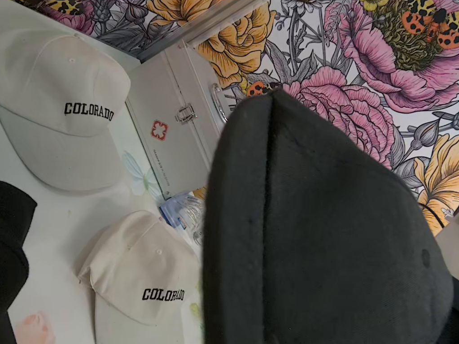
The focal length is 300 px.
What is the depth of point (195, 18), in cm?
73.7
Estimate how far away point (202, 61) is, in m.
0.654
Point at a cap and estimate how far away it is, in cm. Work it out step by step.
Pixel: (54, 87)
Endpoints: (9, 138), (117, 62)
Size in the image = √((117 - 9)² + (138 - 62)²) = 132 px
Real size ≈ 18.1 cm
Distance = focal length × real size / size in the image = 300 × 18.1 / 132 = 41.1 cm
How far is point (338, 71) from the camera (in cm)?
71.0
